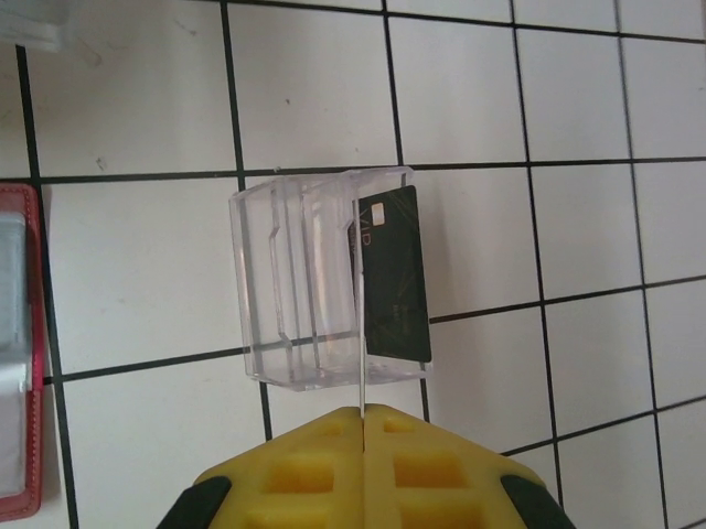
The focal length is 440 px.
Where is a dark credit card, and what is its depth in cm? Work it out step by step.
Location: (393, 267)
Endpoints: (385, 191), (399, 358)
Span in the image = sqrt((399 - 385)**2 + (358 - 191)**2) = 168 px
Physical span ~ 8.5 cm
Distance from the camera = focal length * physical span / span in the image = 440 * 8.5 / 168 = 22.3 cm
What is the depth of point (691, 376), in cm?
35.6
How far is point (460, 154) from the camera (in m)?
0.29
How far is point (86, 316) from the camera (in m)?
0.22
